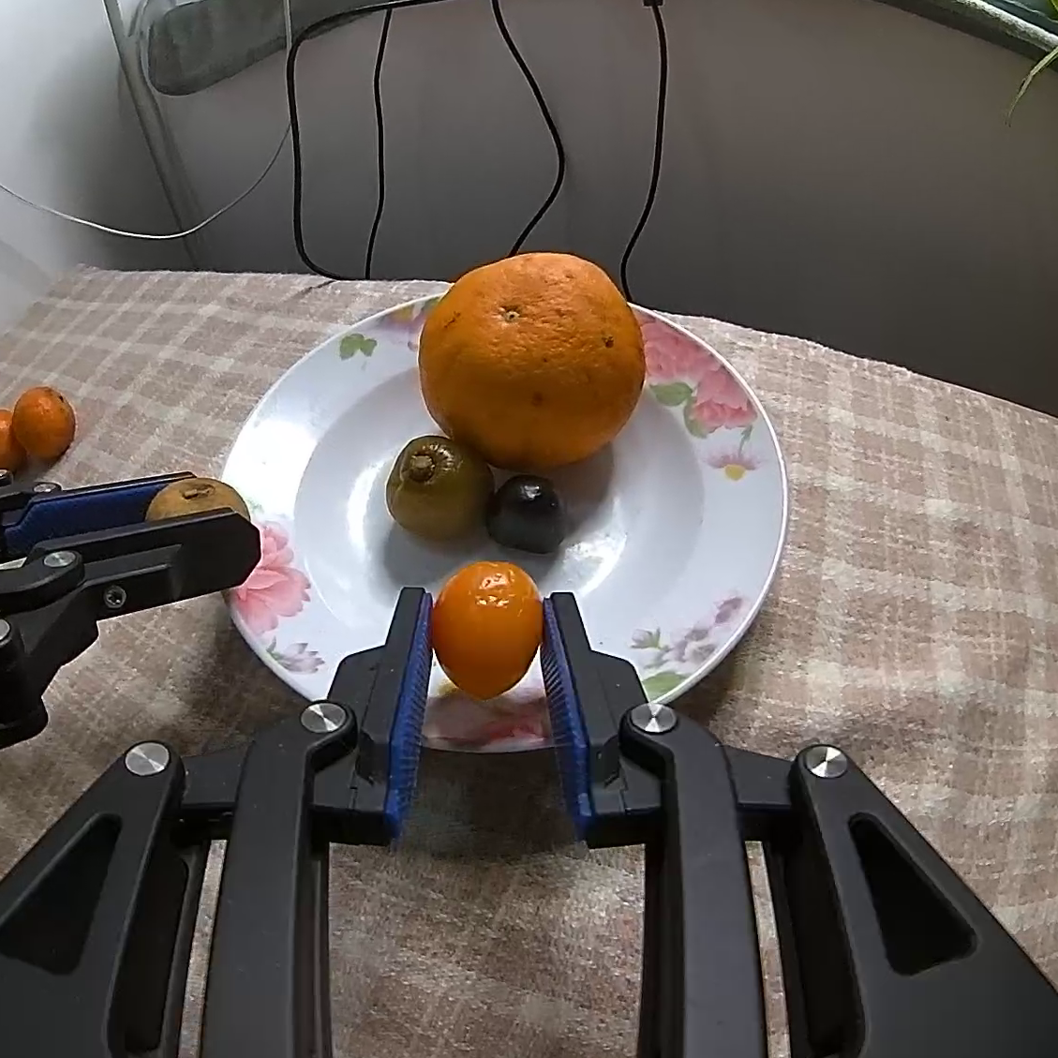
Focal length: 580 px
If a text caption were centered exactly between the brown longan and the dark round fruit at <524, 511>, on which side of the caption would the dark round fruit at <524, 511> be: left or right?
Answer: Right
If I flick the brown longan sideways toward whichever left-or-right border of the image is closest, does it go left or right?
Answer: Left
